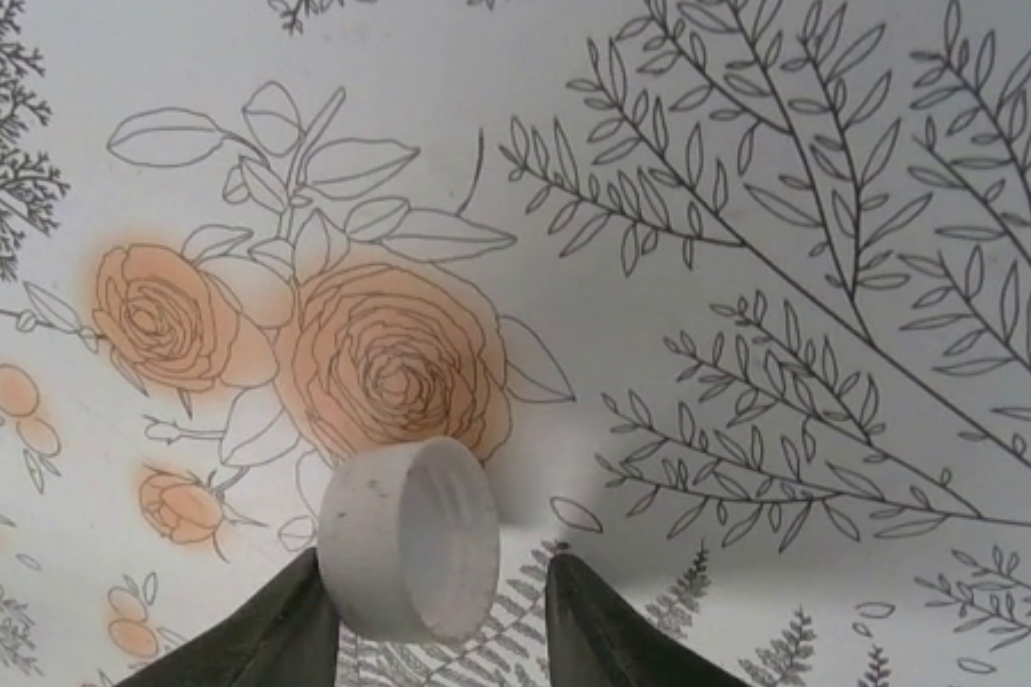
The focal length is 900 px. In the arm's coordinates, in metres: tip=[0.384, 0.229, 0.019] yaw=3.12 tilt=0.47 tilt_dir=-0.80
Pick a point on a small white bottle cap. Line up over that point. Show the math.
Small white bottle cap: pixel (411, 527)
Going straight down, the gripper lands at: (442, 570)
Offset right in the picture: about 0.000 m
Offset up in the picture: about 0.017 m
Picture right, in the arm's axes = (cos(yaw), sin(yaw)) = (cos(3.12), sin(3.12)) = (-1.000, 0.022)
Picture up, in the arm's axes = (-sin(yaw), cos(yaw)) = (-0.022, -1.000)
Move = offset right * picture right + offset up * picture up = 0.000 * (-1.000, 0.022) + 0.017 * (-0.022, -1.000) = (0.000, -0.017) m
Target = tip + move = (0.384, 0.229) + (0.000, -0.017) = (0.384, 0.212) m
Distance to move = sqrt(0.000^2 + (-0.017)^2) = 0.017 m
Already lined up (within 0.02 m)? 0.017 < 0.02, so yes
